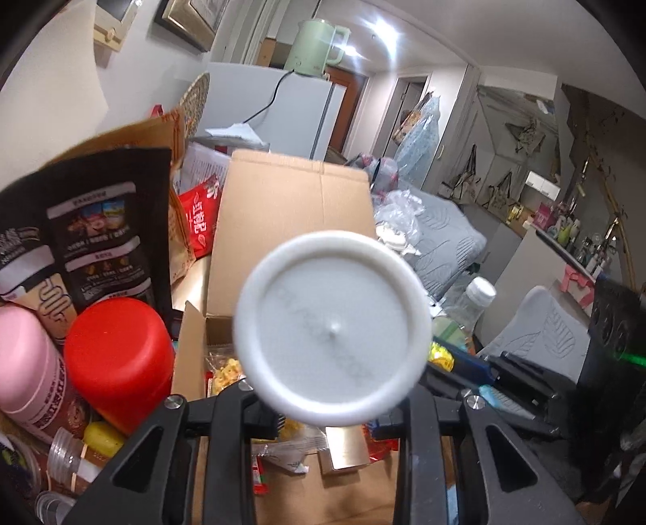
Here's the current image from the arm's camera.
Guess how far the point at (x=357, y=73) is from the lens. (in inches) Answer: Maybe 108.1 inches.
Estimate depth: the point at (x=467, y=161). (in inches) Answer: That's 64.7 inches.
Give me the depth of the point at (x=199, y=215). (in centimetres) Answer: About 35.7 centimetres.
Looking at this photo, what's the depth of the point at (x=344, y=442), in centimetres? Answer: Somewhere near 21.8 centimetres.
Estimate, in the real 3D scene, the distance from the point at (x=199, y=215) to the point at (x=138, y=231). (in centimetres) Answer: approx 19.5 centimetres
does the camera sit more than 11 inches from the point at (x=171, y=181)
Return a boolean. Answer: False
